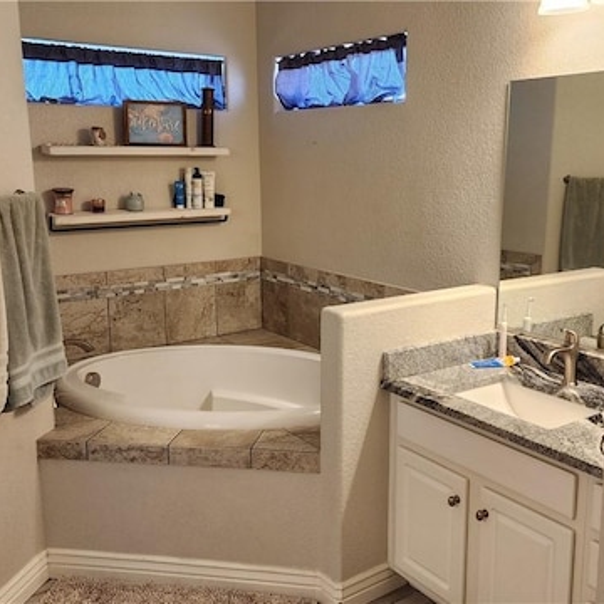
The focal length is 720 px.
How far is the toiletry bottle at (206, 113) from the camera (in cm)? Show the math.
Edges: (208, 87), (206, 147)
Real size across the line of sight ≈ 30.1 cm
Size in pixels = sqrt((208 - 206)^2 + (147 - 87)^2) = 60 px
Depth = focal length * real size / size in pixels = 720 * 30.1 / 60 = 361.2 cm
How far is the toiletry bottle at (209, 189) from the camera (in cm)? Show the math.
Edges: (209, 171), (209, 208)
Real size across the line of sight ≈ 19.0 cm
Size in pixels = 208 - 171 = 37 px
Depth = focal length * real size / size in pixels = 720 * 19.0 / 37 = 369.7 cm
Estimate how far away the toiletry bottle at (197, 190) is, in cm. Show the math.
Edges: (197, 167), (197, 209)
Real size across the line of sight ≈ 21.1 cm
Size in pixels = 209 - 167 = 42 px
Depth = focal length * real size / size in pixels = 720 * 21.1 / 42 = 361.7 cm
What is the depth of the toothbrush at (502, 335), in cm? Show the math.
Edges: (502, 304), (502, 359)
Real size across the line of sight ≈ 19.7 cm
Size in pixels = 359 - 304 = 55 px
Depth = focal length * real size / size in pixels = 720 * 19.7 / 55 = 257.9 cm
